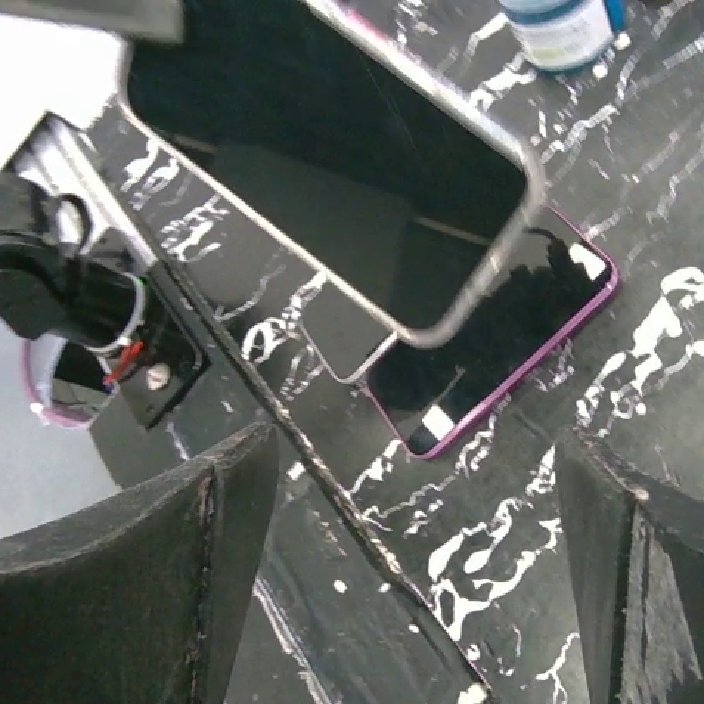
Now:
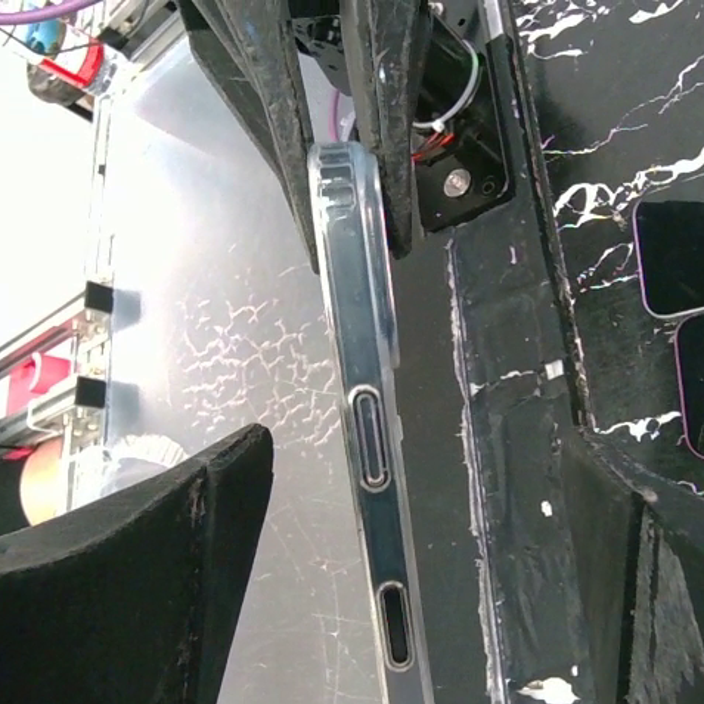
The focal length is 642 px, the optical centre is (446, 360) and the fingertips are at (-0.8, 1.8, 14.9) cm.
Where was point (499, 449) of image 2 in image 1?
[280, 565]
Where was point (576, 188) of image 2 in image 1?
[253, 331]
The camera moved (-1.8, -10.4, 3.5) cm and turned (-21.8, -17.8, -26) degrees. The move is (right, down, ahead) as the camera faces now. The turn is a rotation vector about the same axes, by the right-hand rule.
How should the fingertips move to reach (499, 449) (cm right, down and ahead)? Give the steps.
Same point in image 1: (280, 565)
Lens distortion: small
Without the rotation = (280, 565) rotated by (21.8, 17.8, 26) degrees = (466, 274)
Shift in y = 274 − 449 = -175 px
Pixels from centre = 274 − 360 = -86 px
Depth = (focal length × move down − pixels from centre × move ahead) / shift = (642 × (-10.4) − (-86) × 3.5) / (-175) = (-6676.8 − (-301)) / (-175) = -6375.8 / (-175) = 36.4 cm
Right of the camera = (x − centre x) × depth / focal length = (499 − 446) × 36.4 / 642 = 3.0 cm
Down from the camera = (y − centre y) × depth / focal length = (449 − 360) × 36.4 / 642 = 5.0 cm
From the fingertips = (right, down, depth) − fingertips = (3.0, 5.0, 36.4) − (-0.8, 1.8, 14.9) = (3.8, 3.2, 21.5) cm
Between the fingers? no
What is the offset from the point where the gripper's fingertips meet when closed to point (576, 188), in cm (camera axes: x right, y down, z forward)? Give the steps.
Same point in image 1: (253, 331)
Lens distortion: small
Without the rotation = (253, 331) rotated by (21.8, 17.8, 26) degrees = (537, 37)
Shift in y = 37 − 188 = -151 px
Pixels from centre = 37 − 360 = -323 px
Depth = (focal length × move down − pixels from centre × move ahead) / shift = (642 × (-10.4) − (-323) × 3.5) / (-151) = (-6676.8 − (-1130.5)) / (-151) = -5546.3 / (-151) = 36.7 cm
Right of the camera = (x − centre x) × depth / focal length = (576 − 446) × 36.7 / 642 = 7.4 cm
Down from the camera = (y − centre y) × depth / focal length = (188 − 360) × 36.7 / 642 = -9.8 cm
From the fingertips = (right, down, depth) − fingertips = (7.4, -9.8, 36.7) − (-0.8, 1.8, 14.9) = (8.2, -11.6, 21.8) cm
Between the fingers? no
